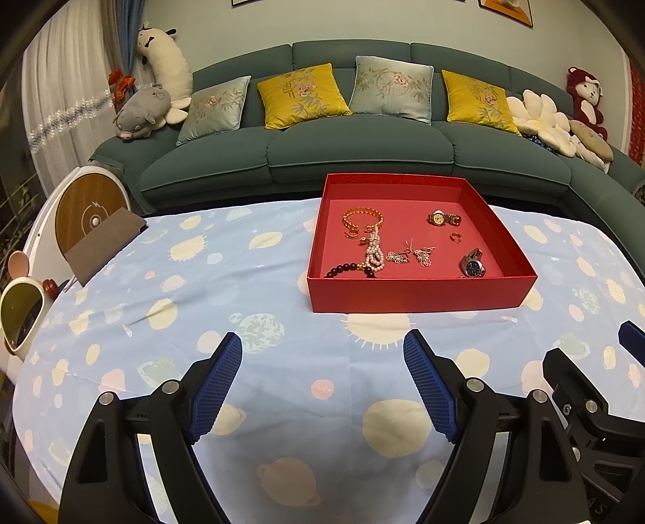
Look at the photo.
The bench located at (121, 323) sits 248 mm from the camera.
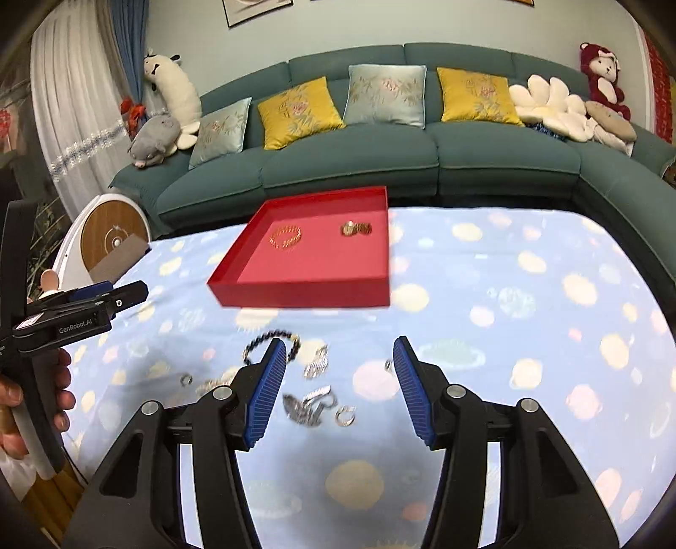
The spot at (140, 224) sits 1108 mm from the camera.
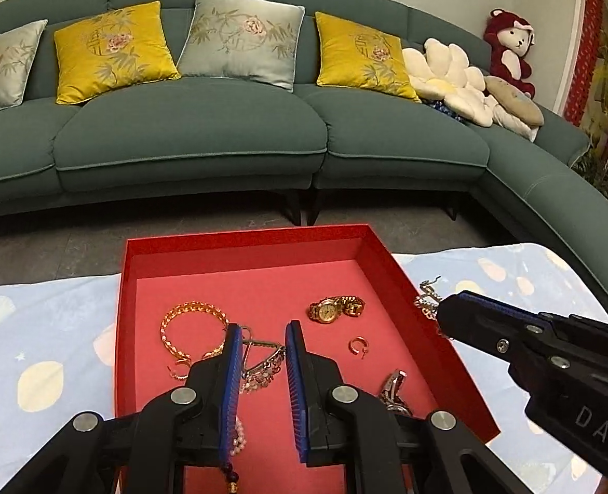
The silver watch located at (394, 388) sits 231 mm from the camera.
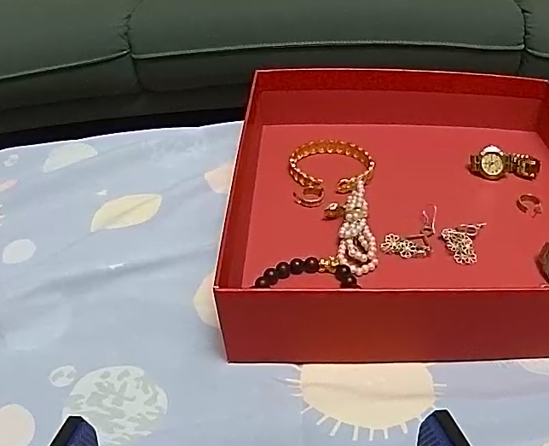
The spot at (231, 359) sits 238 mm from the camera.
